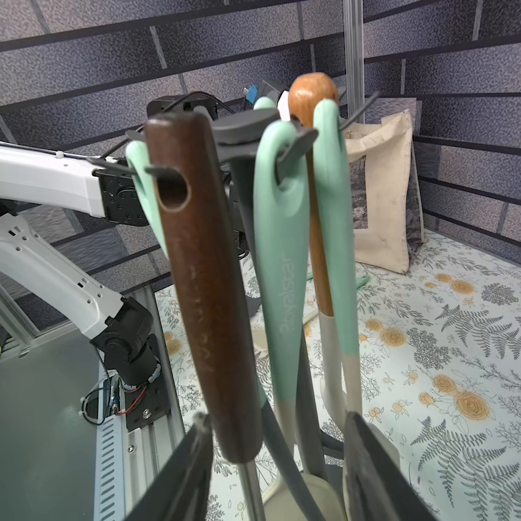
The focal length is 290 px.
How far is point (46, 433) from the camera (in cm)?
49.7
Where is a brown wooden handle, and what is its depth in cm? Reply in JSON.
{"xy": [179, 134], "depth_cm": 7.2}
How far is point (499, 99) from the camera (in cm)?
57.1
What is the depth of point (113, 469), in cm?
43.0
